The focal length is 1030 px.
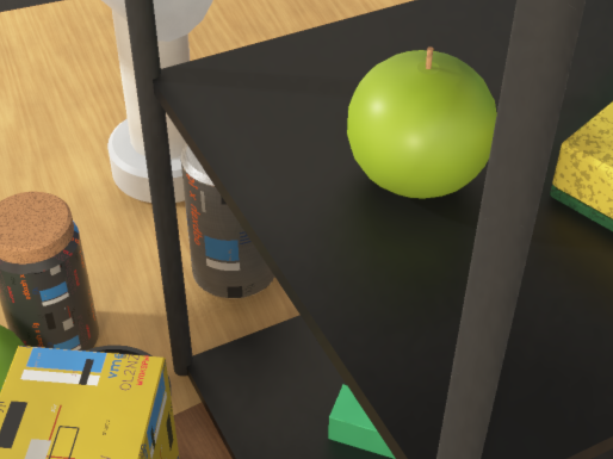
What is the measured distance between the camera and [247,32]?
1.04m

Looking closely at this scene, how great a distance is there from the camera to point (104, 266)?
0.81m

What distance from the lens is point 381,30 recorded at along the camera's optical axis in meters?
0.59

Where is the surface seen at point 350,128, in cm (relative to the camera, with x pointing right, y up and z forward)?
(2.0, 4.6, 46.8)

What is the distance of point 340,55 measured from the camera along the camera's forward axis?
56.9 centimetres

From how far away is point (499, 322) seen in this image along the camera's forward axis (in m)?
0.28

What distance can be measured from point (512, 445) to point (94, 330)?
41.8cm

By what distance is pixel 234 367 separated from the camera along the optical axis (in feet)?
2.37

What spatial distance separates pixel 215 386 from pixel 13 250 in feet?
0.54

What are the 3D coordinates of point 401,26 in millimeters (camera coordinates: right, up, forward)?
(54, 117, 590)

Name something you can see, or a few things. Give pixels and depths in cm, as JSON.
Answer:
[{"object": "jar", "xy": [41, 272], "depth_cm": 66.1}]

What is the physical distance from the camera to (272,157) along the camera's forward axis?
506 millimetres

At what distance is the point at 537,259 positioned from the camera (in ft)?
1.50
